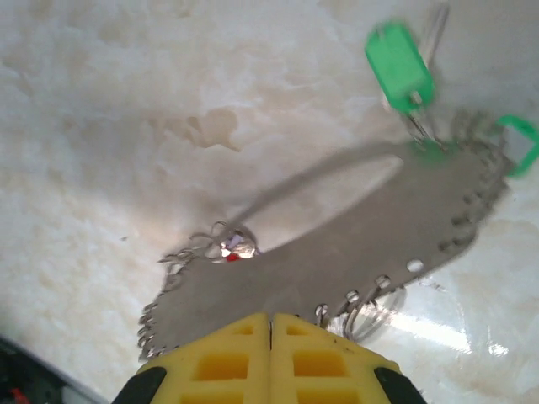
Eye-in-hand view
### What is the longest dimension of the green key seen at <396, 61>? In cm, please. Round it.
5 cm.

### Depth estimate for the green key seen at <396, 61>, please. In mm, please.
160 mm.

